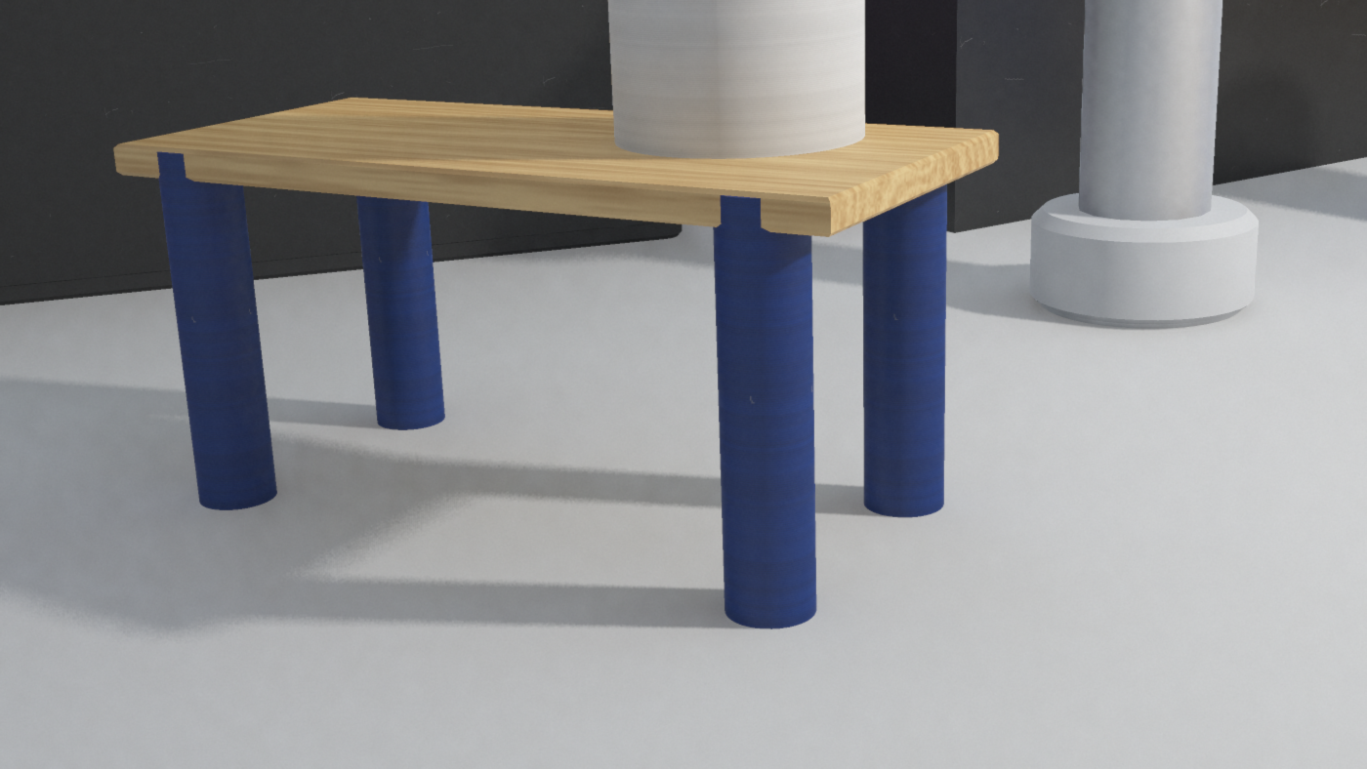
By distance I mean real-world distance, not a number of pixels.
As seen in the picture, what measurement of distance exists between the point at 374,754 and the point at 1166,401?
28.4 cm

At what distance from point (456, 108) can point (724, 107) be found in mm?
123

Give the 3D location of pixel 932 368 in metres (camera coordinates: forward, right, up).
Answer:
(0.422, 0.061, 0.004)

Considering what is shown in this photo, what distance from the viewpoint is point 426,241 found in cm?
50.2

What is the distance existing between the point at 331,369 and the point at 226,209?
0.150m

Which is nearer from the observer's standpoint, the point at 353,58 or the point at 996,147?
the point at 996,147

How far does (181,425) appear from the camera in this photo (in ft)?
1.719

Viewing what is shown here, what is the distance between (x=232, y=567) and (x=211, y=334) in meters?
0.063

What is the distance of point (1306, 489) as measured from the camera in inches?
17.34

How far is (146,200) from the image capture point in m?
0.678

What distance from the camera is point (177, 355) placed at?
0.601 meters

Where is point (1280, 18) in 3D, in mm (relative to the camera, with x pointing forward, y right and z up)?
(826, 287, 176)

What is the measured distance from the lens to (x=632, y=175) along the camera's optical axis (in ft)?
1.210

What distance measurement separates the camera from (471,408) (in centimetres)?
53.1

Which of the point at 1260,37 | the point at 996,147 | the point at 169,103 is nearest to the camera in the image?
the point at 996,147

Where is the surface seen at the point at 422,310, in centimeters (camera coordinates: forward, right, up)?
(50.5, -7.7, 2.2)

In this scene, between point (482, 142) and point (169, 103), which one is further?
point (169, 103)

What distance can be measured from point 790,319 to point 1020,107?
1.411ft

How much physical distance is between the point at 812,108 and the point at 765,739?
0.468 feet

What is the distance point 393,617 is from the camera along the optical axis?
15.16 inches

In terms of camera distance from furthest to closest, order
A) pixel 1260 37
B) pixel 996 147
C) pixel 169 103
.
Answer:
pixel 1260 37
pixel 169 103
pixel 996 147

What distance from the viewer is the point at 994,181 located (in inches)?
29.60
